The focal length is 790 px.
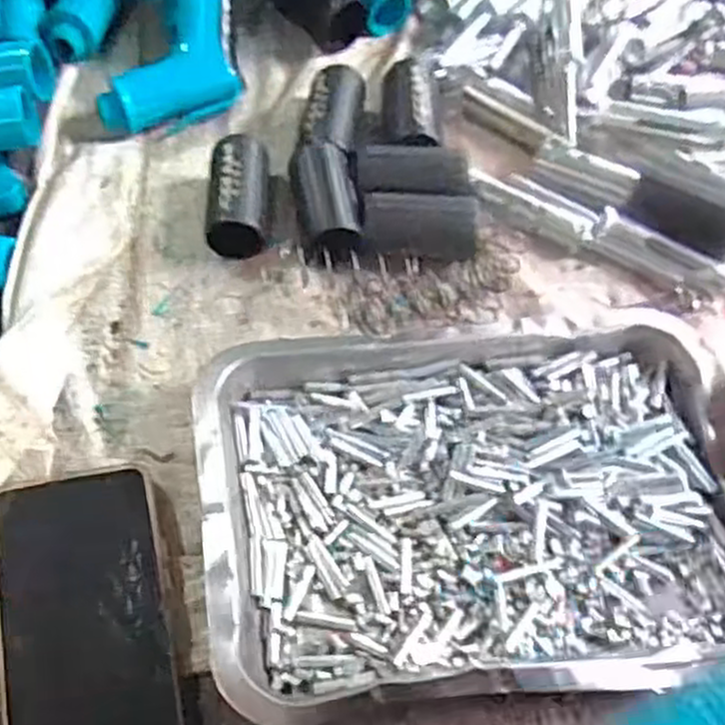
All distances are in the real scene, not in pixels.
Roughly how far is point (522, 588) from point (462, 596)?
0.027m

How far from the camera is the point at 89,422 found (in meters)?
0.391

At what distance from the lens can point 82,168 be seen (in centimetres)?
46.7

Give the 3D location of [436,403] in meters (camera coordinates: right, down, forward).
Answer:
(0.036, 0.022, 0.394)

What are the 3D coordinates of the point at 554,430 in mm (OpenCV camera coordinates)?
(92, 34, 389)

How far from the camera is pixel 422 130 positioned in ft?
1.547

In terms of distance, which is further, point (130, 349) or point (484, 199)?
point (484, 199)

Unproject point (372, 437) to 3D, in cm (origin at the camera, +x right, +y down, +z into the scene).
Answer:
(0.4, 3.8, 38.5)

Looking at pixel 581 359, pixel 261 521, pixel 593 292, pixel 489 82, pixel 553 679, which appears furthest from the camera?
pixel 489 82

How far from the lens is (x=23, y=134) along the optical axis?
421mm

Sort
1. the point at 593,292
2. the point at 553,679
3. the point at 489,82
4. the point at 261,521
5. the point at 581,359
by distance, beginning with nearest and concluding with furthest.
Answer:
the point at 553,679 < the point at 261,521 < the point at 581,359 < the point at 593,292 < the point at 489,82

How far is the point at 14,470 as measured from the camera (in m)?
0.355

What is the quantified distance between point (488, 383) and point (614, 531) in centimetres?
9.1

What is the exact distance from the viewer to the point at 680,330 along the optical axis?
411 mm

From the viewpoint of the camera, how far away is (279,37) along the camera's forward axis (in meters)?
0.542

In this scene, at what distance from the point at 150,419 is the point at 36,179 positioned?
6.56 inches

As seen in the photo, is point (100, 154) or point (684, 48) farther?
point (684, 48)

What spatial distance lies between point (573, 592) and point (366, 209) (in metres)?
0.221

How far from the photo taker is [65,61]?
0.500 m

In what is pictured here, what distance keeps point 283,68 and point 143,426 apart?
263 mm

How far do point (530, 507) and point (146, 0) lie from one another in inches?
15.92

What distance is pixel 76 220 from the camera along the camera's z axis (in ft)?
1.466

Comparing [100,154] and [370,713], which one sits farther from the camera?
[100,154]
